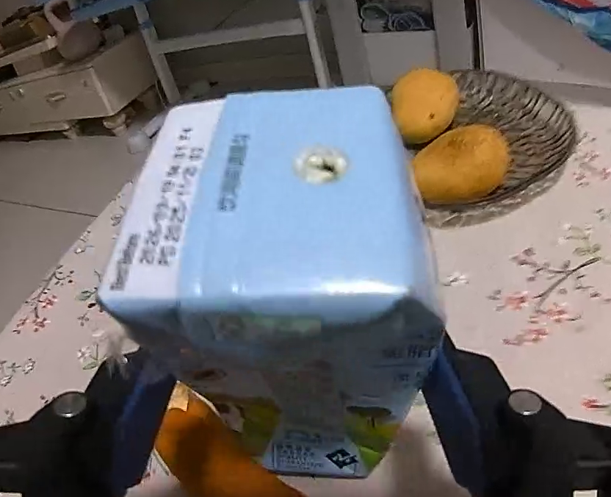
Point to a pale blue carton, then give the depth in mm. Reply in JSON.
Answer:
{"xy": [291, 226], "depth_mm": 73}

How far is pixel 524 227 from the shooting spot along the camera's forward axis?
0.216 m

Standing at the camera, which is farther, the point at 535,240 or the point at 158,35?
the point at 158,35

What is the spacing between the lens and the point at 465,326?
0.186 meters

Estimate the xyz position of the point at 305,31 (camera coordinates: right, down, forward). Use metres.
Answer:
(0.003, -0.580, 1.114)

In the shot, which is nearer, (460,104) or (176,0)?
(460,104)

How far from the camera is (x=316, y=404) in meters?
0.105

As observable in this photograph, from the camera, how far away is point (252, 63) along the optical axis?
57.90 inches

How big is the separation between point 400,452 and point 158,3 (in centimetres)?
156.9

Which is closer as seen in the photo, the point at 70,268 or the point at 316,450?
the point at 316,450

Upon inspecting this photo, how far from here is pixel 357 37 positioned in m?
1.073

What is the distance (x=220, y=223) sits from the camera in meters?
0.075

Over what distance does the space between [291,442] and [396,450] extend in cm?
4.7

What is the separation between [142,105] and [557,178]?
5.101ft

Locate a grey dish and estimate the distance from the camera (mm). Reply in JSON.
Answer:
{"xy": [533, 131], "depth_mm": 258}

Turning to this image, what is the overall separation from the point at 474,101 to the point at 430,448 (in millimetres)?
232

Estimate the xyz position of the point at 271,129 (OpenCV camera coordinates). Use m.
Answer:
(-0.007, -0.024, 0.090)

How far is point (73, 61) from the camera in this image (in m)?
1.312

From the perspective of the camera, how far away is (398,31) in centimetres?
102.7
